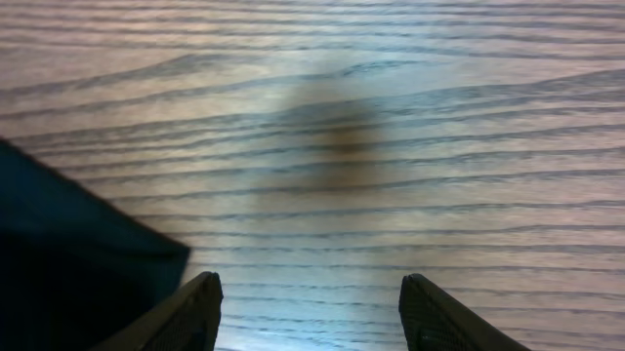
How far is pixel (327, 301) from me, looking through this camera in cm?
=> 13.6 centimeters
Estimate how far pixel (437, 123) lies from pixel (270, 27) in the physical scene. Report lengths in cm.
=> 7.5 centimeters
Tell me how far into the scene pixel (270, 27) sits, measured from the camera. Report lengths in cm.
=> 12.3 centimeters
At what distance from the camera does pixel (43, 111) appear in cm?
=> 13.6 centimeters
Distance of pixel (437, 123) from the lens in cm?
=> 12.2 centimeters
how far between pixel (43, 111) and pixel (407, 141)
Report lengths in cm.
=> 15.5 centimeters
